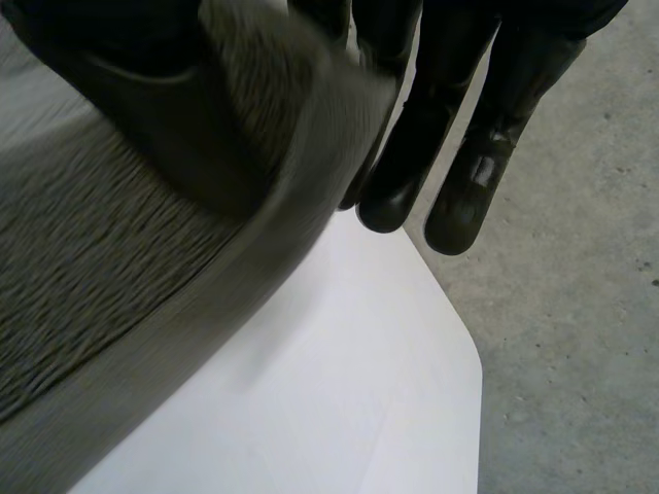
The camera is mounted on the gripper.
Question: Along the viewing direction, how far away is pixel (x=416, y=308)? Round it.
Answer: 42 cm

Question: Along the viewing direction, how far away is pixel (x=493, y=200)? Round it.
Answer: 48 cm

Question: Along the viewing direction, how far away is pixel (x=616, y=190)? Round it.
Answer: 43 cm

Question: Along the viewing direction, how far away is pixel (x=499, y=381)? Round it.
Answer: 55 cm

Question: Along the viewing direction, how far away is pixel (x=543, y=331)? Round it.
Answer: 50 cm

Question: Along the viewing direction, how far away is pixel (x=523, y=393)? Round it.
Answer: 54 cm

